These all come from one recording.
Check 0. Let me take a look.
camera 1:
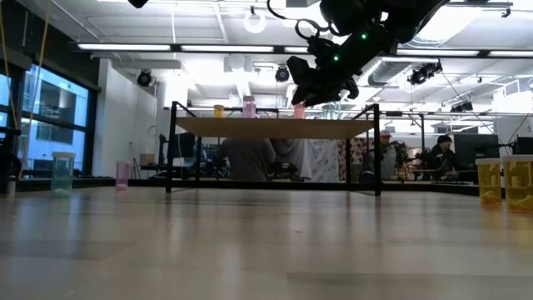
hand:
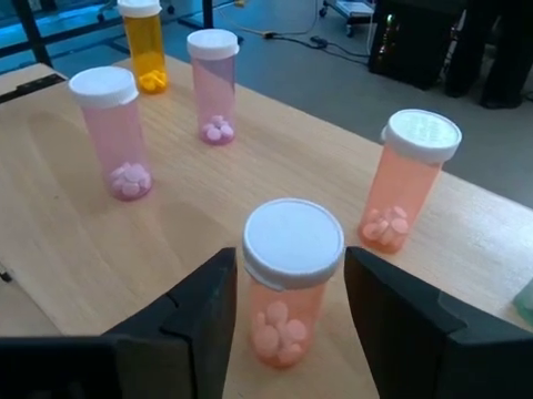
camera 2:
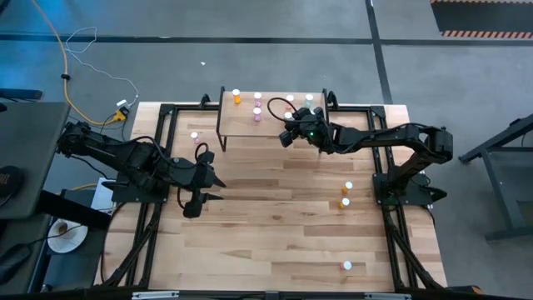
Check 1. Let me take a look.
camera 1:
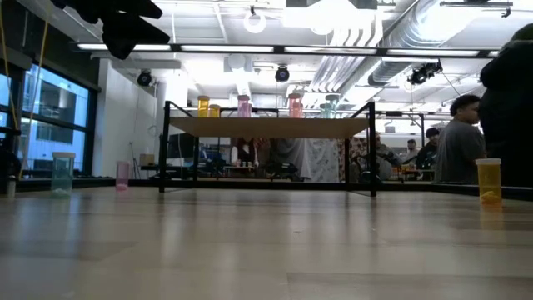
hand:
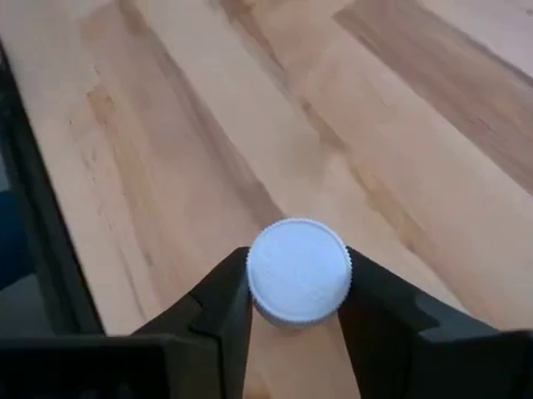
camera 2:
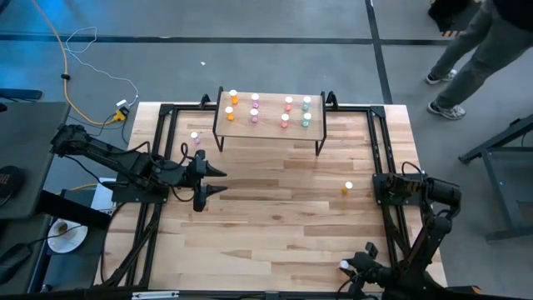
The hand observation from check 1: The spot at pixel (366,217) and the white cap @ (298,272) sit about 0.080 m from each other.
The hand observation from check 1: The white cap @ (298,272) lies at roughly 0.088 m from the camera.
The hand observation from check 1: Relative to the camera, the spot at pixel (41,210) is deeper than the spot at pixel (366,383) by 0.111 m.
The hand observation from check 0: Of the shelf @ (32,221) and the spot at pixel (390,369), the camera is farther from the shelf @ (32,221).
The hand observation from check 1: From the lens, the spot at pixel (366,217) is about 0.159 m away.
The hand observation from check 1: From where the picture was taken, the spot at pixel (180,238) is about 0.169 m away.
